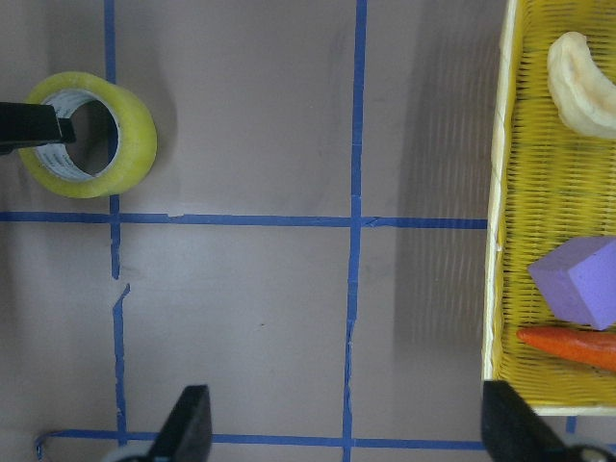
* **TCP lateral offset to the tape seen at (67, 90):** 22.8 centimeters to the left
* **measured depth of the tape seen at (67, 90):** 39.4 centimeters
* **wrist image vertical delta from the tool axis to the tape seen at (67, 90):** 16.1 centimeters up
